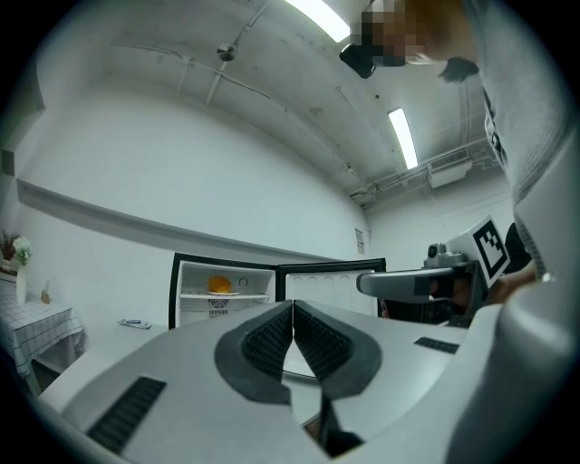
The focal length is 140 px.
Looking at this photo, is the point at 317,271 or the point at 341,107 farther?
the point at 341,107

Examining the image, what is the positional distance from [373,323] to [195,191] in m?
1.322

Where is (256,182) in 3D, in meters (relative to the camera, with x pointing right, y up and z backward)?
(-0.367, 0.528, -1.429)

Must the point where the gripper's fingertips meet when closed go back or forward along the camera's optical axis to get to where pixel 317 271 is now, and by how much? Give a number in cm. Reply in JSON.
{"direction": "forward", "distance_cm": 38.8}

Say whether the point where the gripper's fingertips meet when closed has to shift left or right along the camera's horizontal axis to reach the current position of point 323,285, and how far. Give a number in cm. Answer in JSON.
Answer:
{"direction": "right", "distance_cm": 11.3}

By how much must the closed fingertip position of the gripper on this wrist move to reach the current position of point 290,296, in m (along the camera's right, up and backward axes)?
(-0.008, -0.211, -0.406)

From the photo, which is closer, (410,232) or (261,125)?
(261,125)

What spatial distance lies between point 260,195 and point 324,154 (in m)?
1.455

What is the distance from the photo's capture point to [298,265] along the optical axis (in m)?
0.537

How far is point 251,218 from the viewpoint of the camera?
128.7 cm

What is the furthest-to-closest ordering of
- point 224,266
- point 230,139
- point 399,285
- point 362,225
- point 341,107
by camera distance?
point 362,225 → point 341,107 → point 230,139 → point 224,266 → point 399,285

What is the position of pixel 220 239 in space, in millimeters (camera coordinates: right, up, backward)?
(-615, -79, -1129)

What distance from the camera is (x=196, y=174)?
102.5 cm

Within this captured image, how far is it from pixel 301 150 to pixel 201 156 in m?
1.549

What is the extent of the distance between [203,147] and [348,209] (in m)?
2.647

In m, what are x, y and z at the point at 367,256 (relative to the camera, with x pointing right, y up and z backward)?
(1.698, -0.580, -2.765)

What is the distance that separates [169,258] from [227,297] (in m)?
0.822

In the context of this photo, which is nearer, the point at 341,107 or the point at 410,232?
the point at 341,107

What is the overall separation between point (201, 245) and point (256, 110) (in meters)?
1.805

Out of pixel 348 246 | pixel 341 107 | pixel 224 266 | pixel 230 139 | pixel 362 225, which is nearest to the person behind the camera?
pixel 224 266

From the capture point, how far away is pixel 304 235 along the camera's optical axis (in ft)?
5.553

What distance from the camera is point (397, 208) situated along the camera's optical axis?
2721 millimetres

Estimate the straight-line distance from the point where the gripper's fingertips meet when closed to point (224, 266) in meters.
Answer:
0.437

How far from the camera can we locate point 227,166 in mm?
1247

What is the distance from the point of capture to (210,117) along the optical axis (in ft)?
3.979

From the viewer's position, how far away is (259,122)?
63.79 inches

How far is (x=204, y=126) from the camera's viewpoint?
114.5cm
